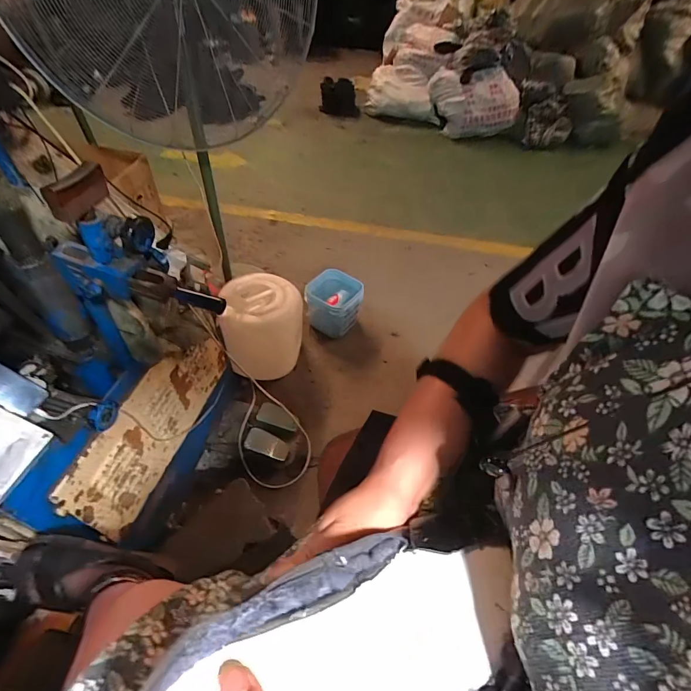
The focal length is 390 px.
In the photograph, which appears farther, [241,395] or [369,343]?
[369,343]

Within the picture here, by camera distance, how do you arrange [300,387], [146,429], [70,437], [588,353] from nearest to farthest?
1. [588,353]
2. [70,437]
3. [146,429]
4. [300,387]

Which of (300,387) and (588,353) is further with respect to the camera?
(300,387)

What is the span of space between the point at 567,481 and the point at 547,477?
14 millimetres

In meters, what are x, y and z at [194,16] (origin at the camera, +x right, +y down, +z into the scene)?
(-0.346, -0.748, 0.866)

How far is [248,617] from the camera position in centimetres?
21.1

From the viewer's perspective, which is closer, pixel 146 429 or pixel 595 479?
pixel 595 479

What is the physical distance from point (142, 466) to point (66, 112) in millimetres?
1513

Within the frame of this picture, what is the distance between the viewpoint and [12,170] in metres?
0.68

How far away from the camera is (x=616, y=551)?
0.18 metres

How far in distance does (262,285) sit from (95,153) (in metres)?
0.63

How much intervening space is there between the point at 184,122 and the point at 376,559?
1501 mm

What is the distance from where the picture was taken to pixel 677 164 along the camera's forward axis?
180mm

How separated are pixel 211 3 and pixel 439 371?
975 mm

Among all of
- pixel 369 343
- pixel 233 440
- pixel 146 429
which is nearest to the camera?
pixel 146 429

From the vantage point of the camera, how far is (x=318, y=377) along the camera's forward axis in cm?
157.7

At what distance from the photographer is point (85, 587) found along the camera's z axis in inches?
22.15

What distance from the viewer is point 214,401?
1.20m

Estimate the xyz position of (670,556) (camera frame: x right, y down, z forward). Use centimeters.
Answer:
(13.6, 8.9, 16.7)

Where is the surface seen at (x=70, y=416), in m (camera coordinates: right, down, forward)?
(-0.526, 0.135, 0.724)

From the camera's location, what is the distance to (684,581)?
16.0cm

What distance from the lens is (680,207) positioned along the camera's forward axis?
184mm

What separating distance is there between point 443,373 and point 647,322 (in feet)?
0.62
